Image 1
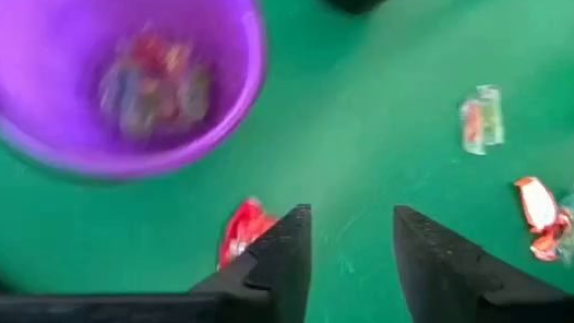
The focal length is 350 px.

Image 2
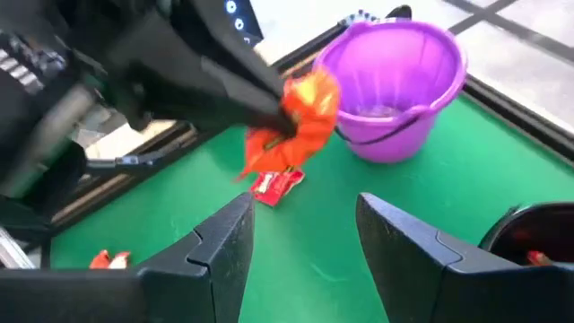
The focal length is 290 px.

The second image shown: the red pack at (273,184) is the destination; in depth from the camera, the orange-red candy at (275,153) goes farther
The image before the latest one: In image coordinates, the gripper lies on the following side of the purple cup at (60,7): right.
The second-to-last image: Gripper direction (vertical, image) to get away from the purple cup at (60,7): down.
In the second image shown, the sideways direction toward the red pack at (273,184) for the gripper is left.
